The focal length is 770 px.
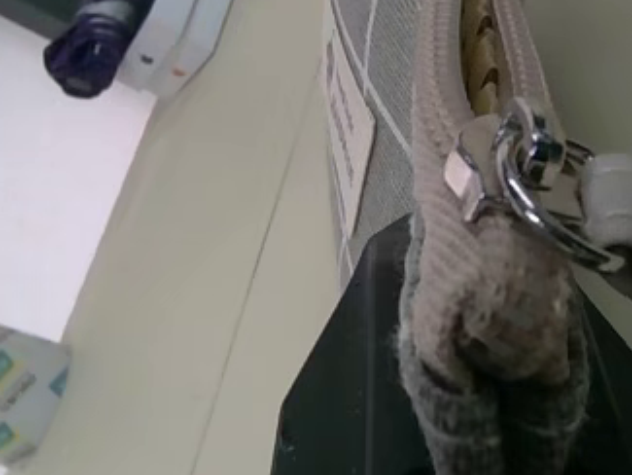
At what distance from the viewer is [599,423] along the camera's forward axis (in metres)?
0.062

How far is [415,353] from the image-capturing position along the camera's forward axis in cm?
6.1

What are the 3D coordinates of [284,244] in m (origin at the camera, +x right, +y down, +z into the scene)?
(-0.012, 0.002, 0.309)

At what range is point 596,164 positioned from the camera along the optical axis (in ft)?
0.200

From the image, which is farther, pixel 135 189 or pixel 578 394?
pixel 135 189

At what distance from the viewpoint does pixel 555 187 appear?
0.060 m

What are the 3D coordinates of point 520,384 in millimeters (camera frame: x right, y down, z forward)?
(16, 11, 60)

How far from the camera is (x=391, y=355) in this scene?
6.7 centimetres

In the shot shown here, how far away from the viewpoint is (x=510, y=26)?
8.5cm

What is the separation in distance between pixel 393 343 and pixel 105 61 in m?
0.571

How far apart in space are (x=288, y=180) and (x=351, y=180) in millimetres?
197

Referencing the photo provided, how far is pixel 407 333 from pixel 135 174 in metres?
0.634

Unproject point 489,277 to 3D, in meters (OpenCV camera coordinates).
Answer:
(0.013, 0.003, 0.057)

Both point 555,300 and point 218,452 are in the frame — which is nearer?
point 555,300

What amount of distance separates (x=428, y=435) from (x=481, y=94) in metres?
0.037

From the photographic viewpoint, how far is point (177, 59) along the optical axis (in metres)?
0.598

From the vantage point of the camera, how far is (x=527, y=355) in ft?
0.191

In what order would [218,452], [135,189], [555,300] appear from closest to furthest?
[555,300]
[218,452]
[135,189]

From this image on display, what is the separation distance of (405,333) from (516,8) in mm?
47

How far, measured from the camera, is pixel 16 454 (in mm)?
564

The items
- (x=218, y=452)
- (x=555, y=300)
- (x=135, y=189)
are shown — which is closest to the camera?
(x=555, y=300)
